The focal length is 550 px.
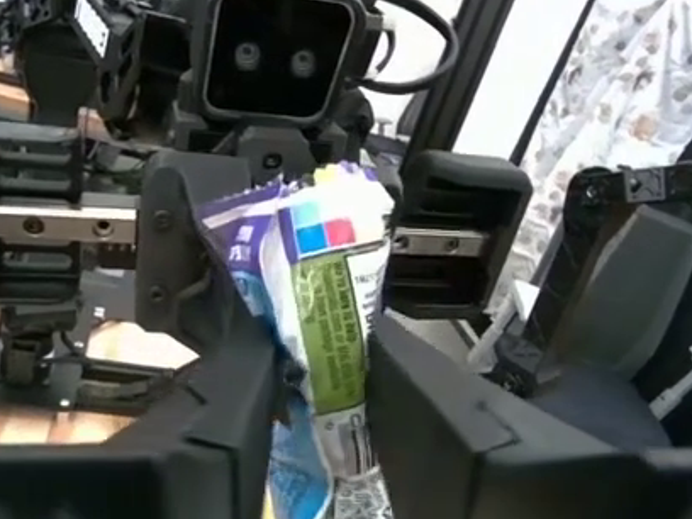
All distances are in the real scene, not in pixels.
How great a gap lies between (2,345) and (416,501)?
0.655 m

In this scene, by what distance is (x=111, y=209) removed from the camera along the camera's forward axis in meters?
0.168

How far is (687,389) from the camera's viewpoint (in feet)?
6.425

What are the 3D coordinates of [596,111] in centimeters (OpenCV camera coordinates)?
(113.1, -68.1, 265.4)

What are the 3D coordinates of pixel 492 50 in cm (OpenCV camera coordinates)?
(13.9, -20.2, 54.5)

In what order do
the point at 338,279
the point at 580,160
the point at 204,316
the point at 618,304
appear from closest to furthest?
the point at 338,279
the point at 204,316
the point at 618,304
the point at 580,160

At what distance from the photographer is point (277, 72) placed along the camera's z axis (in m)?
0.172

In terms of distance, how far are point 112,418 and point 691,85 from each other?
2.407 meters

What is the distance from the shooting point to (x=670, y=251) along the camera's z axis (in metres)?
2.065

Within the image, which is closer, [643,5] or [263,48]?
[263,48]

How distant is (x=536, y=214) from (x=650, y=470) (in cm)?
300.3

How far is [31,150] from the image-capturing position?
15.6cm

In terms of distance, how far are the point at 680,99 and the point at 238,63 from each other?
253.1 centimetres

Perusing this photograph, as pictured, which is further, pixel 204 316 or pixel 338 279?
pixel 204 316

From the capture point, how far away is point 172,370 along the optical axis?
675mm

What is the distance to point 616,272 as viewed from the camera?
7.098ft

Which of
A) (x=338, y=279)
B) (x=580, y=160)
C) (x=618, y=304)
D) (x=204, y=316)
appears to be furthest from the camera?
(x=580, y=160)

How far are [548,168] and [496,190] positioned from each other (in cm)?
286.6

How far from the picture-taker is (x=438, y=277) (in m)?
0.214

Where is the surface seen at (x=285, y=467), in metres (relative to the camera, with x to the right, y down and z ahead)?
(-0.013, 0.044, 0.117)

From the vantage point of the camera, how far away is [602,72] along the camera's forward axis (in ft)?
8.764

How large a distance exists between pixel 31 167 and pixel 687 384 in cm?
221.2

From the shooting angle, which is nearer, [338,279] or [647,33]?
[338,279]
